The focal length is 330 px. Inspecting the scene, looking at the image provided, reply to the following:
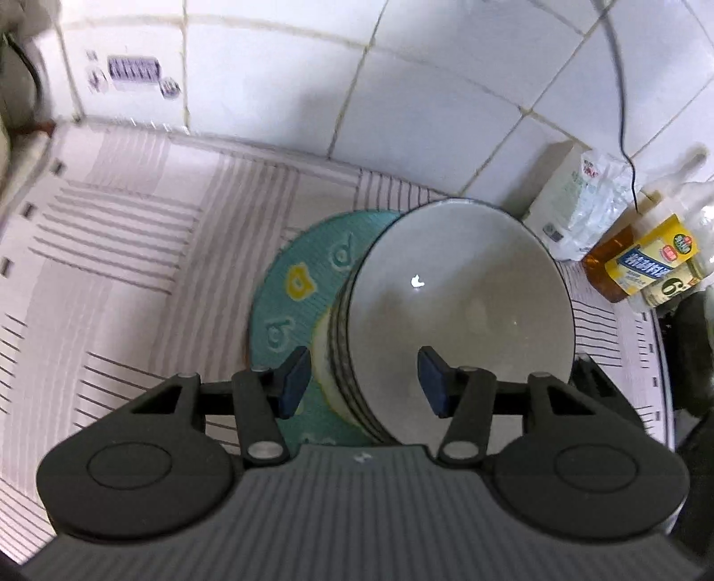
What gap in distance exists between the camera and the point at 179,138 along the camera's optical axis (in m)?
0.269

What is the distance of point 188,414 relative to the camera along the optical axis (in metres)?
0.068

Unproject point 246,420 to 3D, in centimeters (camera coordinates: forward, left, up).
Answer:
(7.0, 2.6, -3.4)

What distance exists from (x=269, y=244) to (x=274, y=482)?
0.222 meters

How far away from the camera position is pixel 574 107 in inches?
9.01

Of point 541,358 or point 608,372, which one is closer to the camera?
point 541,358

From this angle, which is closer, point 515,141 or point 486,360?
point 486,360

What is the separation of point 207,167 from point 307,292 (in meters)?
0.156

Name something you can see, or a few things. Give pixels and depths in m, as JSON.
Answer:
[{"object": "wall tiles", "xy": [276, 76], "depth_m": 0.236}, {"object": "table covering", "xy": [134, 250], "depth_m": 0.215}, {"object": "oil bottle", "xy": [643, 263], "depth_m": 0.306}, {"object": "teal plate", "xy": [295, 285], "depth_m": 0.209}]

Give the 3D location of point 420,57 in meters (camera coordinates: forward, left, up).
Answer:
(0.217, -0.049, 0.169)

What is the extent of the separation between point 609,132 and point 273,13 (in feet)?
1.070

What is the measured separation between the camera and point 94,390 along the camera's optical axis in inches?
6.54

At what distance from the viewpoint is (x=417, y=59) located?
0.717 ft

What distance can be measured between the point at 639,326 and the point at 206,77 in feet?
2.154

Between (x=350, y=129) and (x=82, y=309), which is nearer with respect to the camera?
(x=82, y=309)

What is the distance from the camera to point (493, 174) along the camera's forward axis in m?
0.323

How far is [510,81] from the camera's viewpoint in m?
0.223

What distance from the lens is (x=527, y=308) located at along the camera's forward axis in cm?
16.5
